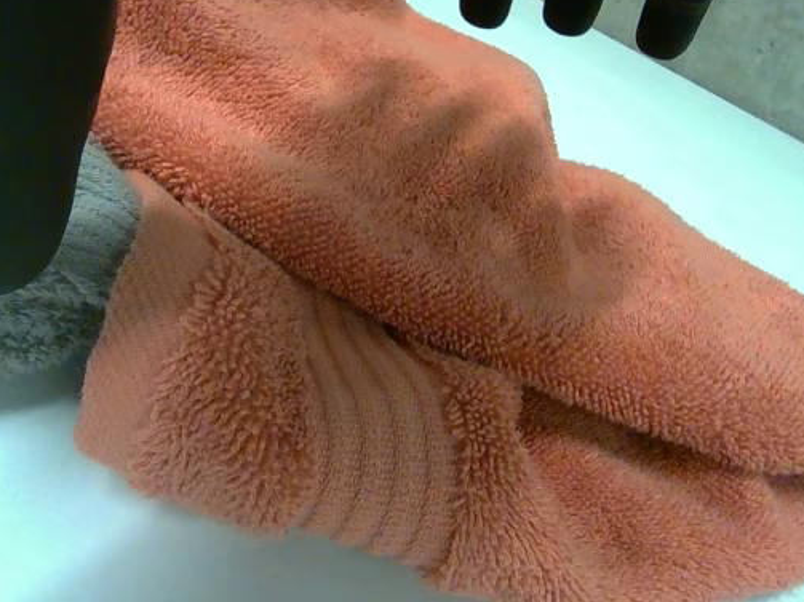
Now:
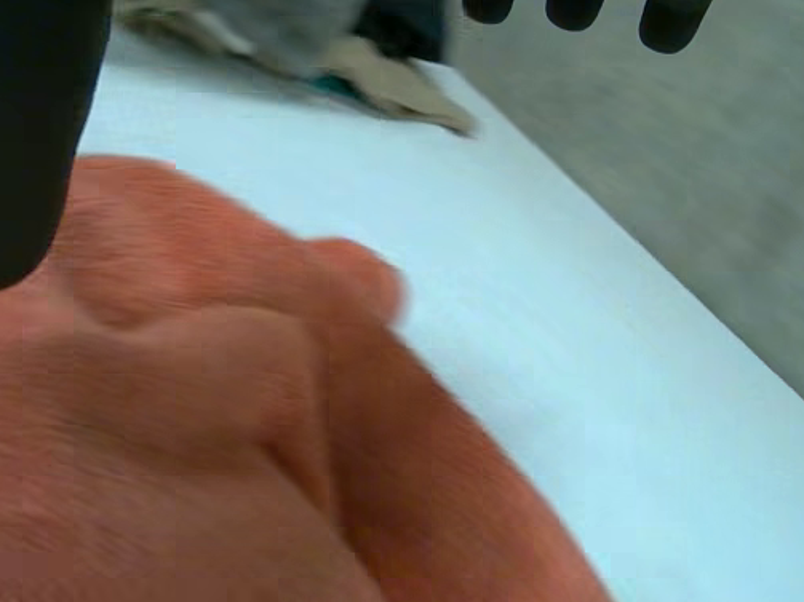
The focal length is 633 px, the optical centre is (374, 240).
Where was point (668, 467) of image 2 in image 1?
[687, 165]
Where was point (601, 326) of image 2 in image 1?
[594, 81]
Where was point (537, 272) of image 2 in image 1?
[526, 48]
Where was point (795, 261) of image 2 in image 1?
[738, 0]
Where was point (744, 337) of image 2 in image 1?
[705, 85]
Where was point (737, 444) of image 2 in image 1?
[730, 150]
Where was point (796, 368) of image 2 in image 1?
[755, 96]
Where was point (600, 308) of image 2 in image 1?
[587, 70]
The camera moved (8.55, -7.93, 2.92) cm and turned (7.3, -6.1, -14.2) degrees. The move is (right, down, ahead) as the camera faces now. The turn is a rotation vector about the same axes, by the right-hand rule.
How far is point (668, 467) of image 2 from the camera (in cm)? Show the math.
In image 1: (687, 165)
Lens distortion: small
Without the rotation = (687, 165) rotated by (-7.3, 6.1, 14.2) degrees = (775, 336)
Shift in y = 336 - 467 = -131 px
Pixels from centre = 336 - 240 = 96 px
Depth = (focal length * move down - pixels from centre * move ahead) / shift = (633 * (-7.93) - 96 * 2.92) / (-131) = (-5019.69 - 280.32) / (-131) = -5300.01 / (-131) = 40.5 cm
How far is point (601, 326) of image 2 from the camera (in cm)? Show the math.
In image 1: (594, 81)
Lens distortion: small
Without the rotation = (594, 81) rotated by (-7.3, 6.1, 14.2) degrees = (691, 227)
Shift in y = 227 - 326 = -99 px
Pixels from centre = 227 - 240 = -13 px
Depth = (focal length * move down - pixels from centre * move ahead) / shift = (633 * (-7.93) - (-13) * 2.92) / (-99) = (-5019.69 - (-37.96)) / (-99) = -4981.73 / (-99) = 50.3 cm
